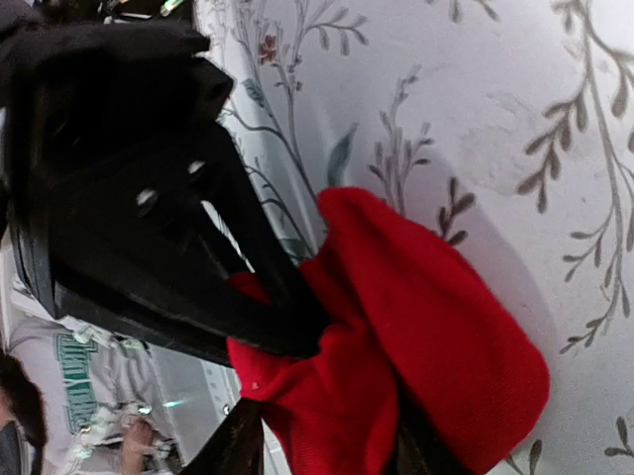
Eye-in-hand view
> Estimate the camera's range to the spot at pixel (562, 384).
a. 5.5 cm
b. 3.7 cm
a. 5.5 cm
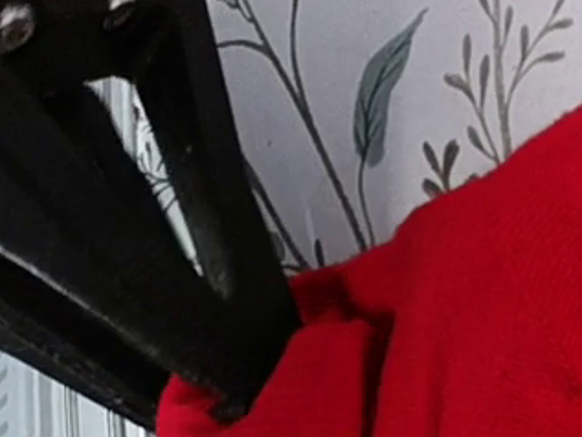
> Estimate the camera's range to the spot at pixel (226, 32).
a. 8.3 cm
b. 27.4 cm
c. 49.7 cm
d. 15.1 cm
d. 15.1 cm
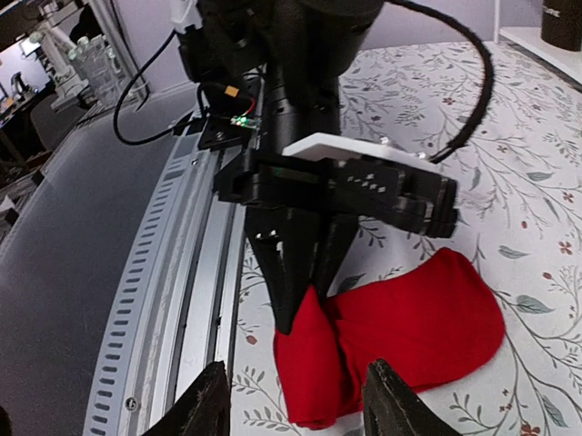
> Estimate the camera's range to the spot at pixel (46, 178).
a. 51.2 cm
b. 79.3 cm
a. 51.2 cm
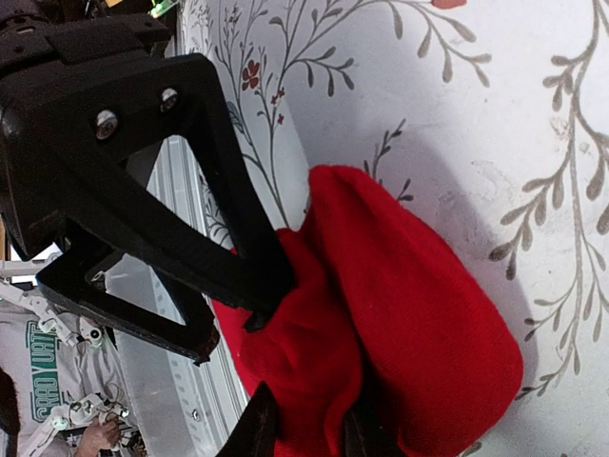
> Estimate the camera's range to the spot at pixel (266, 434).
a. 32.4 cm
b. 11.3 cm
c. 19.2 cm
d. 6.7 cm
d. 6.7 cm
